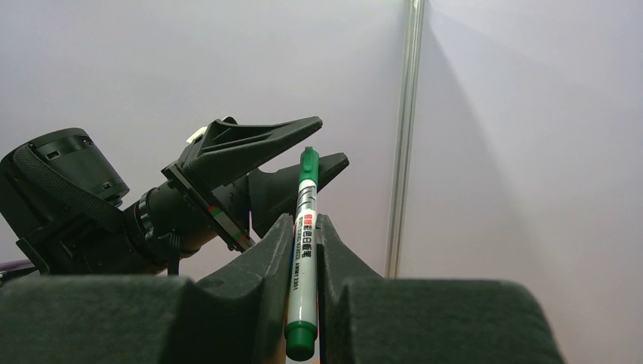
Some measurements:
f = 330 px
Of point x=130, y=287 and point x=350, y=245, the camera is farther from point x=350, y=245.
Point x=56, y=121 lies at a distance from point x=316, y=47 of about 544 mm.
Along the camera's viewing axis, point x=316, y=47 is 735 mm out.
